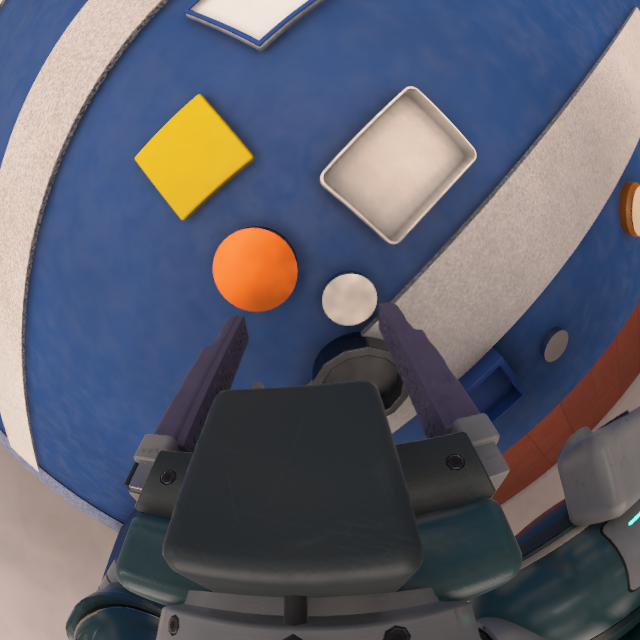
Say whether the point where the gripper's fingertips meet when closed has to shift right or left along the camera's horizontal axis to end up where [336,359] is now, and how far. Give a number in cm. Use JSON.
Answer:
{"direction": "right", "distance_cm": 2.3}

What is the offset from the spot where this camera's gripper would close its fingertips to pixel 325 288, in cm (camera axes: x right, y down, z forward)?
(1.1, -3.4, 12.4)

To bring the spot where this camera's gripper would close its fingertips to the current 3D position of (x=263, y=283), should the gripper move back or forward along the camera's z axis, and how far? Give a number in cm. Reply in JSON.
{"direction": "forward", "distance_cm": 11.5}

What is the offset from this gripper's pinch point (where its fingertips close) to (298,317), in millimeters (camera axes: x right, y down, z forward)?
(-20, -4, 152)

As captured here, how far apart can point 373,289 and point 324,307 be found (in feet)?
0.185

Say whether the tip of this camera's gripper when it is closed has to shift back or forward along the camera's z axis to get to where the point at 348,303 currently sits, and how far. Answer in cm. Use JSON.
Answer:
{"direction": "forward", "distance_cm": 13.2}

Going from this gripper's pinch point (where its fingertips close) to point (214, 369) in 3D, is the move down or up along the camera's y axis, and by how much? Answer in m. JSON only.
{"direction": "down", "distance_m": 0.020}

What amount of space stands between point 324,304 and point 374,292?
0.056 meters

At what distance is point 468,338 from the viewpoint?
1.066ft

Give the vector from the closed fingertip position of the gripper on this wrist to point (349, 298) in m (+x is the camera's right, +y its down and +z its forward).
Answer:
(0.036, -0.024, 0.129)

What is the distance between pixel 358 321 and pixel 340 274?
58 millimetres

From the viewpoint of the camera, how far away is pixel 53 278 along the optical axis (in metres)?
0.281

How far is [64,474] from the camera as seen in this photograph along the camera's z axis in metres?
0.539

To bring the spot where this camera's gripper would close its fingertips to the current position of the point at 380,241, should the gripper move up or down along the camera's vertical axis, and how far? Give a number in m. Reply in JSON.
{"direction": "up", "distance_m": 0.085}

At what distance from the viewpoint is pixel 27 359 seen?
0.343 metres

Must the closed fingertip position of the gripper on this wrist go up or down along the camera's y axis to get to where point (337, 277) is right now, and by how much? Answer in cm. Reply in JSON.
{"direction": "up", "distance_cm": 4.5}

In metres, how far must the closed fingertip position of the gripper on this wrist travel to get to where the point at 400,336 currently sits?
0.060

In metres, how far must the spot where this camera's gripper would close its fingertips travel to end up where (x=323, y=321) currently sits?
0.156

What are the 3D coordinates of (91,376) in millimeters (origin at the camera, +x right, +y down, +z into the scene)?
(-389, 96, 357)

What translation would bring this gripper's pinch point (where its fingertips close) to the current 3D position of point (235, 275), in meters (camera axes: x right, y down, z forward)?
(-0.083, -0.047, 0.110)
